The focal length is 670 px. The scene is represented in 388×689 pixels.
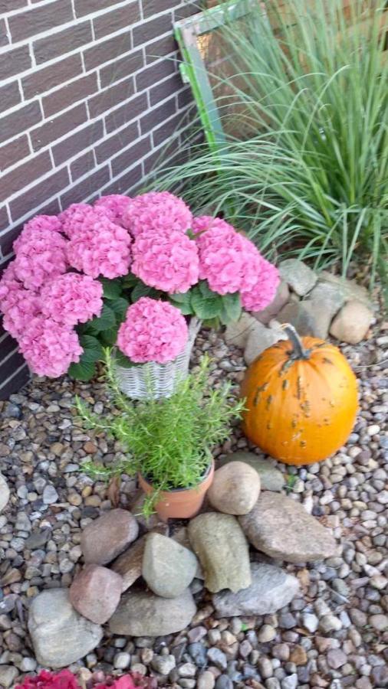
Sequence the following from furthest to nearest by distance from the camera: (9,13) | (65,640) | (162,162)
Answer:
1. (162,162)
2. (9,13)
3. (65,640)

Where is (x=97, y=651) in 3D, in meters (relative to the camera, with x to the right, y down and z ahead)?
(-0.24, 0.75, 1.62)

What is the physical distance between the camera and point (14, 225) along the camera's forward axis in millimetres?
2105

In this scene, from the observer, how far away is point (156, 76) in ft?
8.95

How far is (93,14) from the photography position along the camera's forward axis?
7.32 ft

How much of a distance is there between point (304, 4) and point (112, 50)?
2.56 ft

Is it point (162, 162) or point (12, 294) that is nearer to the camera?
point (12, 294)

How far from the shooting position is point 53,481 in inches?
78.7

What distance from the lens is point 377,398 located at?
2.30 m

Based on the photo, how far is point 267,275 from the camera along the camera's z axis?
2031 millimetres

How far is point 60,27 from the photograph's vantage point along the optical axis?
2.08 m

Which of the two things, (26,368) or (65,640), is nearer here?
(65,640)

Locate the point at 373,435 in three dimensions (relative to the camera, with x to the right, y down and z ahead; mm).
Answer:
(586, 296, 2172)

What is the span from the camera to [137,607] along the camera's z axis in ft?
5.32

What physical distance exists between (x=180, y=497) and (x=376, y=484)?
66 centimetres

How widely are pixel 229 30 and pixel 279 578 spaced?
6.60 ft

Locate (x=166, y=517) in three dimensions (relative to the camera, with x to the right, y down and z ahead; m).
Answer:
(-0.07, 0.47, 1.80)

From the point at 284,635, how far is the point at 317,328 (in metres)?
1.13

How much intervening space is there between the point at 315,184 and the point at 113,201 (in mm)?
771

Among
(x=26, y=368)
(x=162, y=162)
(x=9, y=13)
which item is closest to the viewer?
(x=9, y=13)

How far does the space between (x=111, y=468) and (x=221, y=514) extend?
1.32ft

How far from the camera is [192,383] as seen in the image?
2.14 m

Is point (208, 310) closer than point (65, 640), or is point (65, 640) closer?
point (65, 640)
